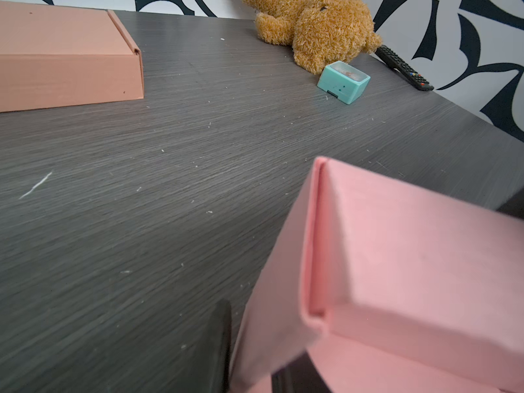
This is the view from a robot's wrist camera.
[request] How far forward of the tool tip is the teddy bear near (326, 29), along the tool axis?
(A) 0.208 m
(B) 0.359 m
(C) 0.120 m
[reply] (B)
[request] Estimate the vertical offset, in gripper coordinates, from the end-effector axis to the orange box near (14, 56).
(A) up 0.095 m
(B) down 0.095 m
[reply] (A)
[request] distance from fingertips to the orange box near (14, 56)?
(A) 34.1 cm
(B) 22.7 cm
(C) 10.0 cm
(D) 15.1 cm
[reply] (B)
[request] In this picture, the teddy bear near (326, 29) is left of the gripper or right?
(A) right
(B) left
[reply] (A)
